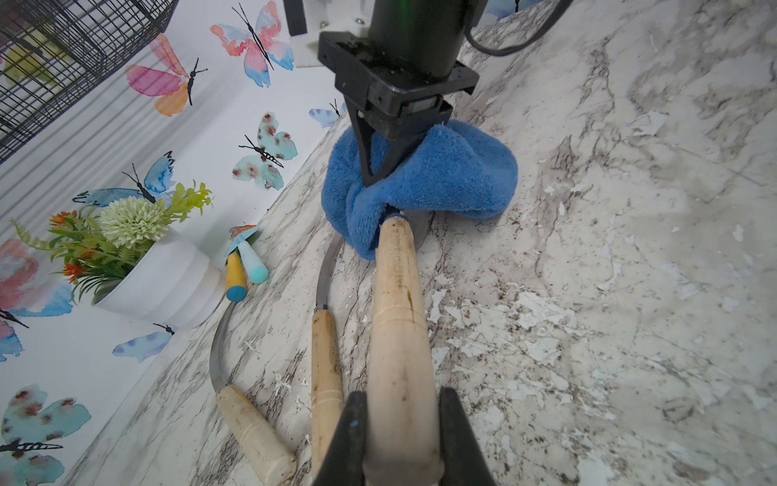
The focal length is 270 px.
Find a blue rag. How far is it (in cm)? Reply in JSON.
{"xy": [459, 173], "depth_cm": 17.9}
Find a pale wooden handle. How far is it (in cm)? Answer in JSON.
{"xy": [273, 463], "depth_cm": 19.0}
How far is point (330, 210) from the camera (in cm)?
24.3
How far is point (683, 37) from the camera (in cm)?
23.0
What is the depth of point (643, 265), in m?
0.157
